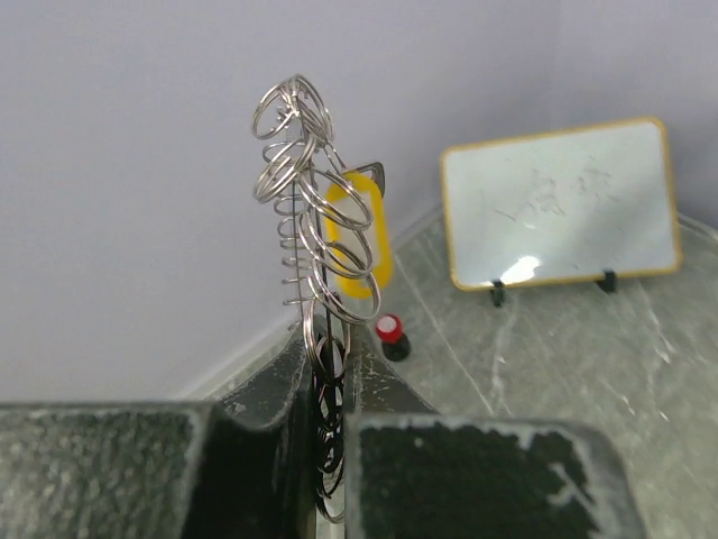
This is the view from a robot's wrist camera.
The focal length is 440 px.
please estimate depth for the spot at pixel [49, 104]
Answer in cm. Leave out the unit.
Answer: 38.3
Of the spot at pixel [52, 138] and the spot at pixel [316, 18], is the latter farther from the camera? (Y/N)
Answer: Y
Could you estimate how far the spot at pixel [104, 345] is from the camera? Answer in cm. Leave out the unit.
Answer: 55.9
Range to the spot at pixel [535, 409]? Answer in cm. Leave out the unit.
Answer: 54.4
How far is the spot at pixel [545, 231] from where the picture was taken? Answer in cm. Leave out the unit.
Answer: 61.7
